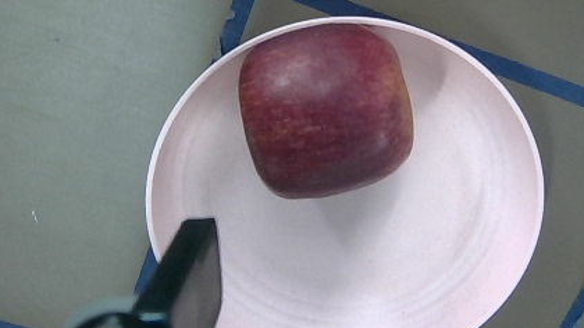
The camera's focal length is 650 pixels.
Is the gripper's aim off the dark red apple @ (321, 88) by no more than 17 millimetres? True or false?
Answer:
False
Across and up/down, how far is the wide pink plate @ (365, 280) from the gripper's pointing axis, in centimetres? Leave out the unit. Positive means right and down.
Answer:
(-1.6, 11.5)
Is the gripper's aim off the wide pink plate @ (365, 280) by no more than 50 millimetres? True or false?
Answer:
False
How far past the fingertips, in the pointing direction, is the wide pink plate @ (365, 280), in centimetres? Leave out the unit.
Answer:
18.1
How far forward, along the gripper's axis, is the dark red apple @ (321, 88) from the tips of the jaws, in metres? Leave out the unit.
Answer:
0.099
